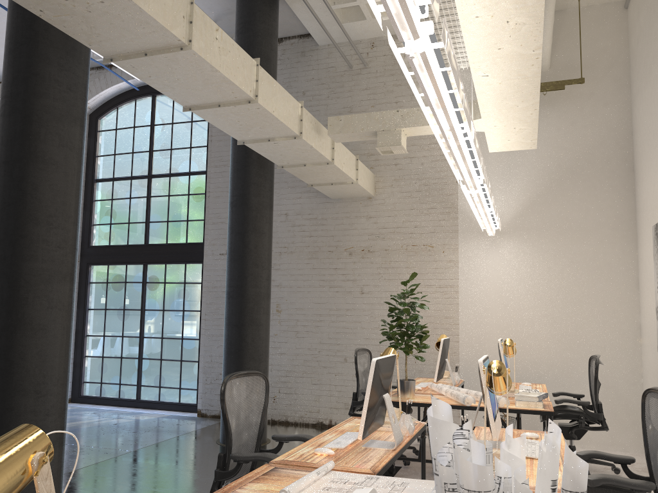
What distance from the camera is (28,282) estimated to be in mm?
3510

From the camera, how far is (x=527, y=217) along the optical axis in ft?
22.4

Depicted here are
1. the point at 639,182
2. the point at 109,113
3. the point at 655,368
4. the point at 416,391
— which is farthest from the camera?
the point at 109,113

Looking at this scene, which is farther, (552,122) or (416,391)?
(552,122)

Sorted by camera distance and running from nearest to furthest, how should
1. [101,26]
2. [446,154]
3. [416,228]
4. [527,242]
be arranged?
[101,26]
[446,154]
[527,242]
[416,228]

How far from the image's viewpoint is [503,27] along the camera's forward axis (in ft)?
10.8

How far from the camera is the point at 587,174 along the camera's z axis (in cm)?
667

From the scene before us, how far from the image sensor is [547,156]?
22.5ft

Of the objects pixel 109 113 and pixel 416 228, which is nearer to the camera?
pixel 416 228

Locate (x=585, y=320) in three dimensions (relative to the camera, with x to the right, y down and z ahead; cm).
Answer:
(293, 75, 651)

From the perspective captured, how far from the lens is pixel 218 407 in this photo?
25.9 feet

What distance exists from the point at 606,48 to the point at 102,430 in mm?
7601

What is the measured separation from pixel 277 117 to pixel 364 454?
276 centimetres

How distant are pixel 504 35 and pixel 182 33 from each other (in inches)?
74.5

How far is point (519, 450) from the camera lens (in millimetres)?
1769

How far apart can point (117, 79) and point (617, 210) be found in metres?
7.53

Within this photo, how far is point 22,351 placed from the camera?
346cm

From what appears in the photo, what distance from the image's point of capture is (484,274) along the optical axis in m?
6.93

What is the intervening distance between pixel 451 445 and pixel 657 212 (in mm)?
4838

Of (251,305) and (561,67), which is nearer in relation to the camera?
(251,305)

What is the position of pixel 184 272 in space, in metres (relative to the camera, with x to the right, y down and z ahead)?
(-2.21, 0.26, 8.70)

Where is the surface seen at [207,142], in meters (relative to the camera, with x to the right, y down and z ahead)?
(-1.87, -1.74, 8.76)

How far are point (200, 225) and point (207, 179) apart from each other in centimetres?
76
